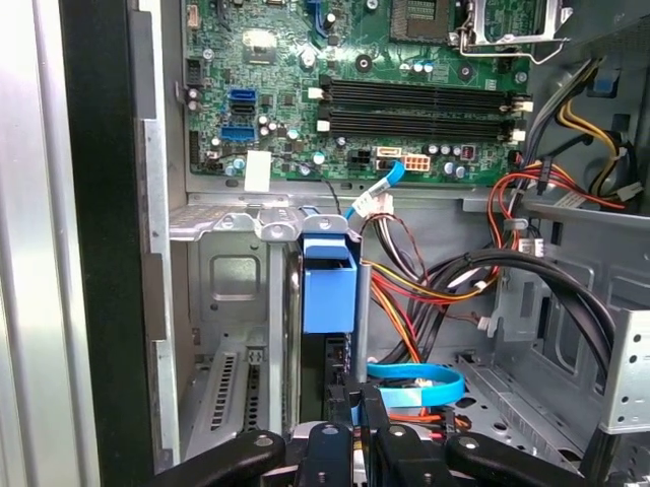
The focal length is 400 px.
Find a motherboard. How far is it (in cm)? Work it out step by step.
Location: (343, 88)
Edge pixels: (185, 92), (525, 92)
Size in pixels = 525 − 185 = 340 px
Physical size ≈ 24.8 cm
Distance from the camera = focal length × physical size / size in pixels = 400 × 24.8 / 340 = 29.2 cm
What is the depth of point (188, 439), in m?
0.211
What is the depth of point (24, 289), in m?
0.129
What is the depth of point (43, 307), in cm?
13.1
